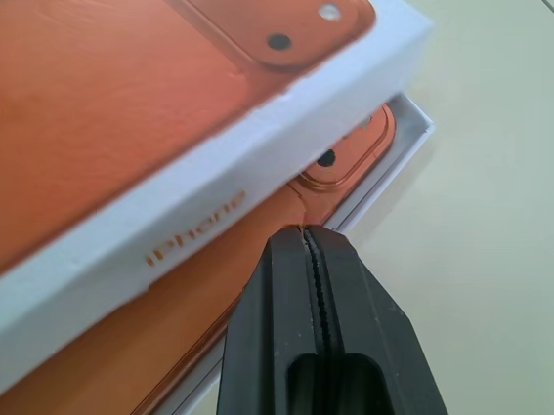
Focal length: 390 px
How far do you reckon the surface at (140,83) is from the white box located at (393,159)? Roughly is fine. 9 cm
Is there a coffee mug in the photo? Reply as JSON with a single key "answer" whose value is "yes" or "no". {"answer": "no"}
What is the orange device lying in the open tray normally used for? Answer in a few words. making calls and using apps
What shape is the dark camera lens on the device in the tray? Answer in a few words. round
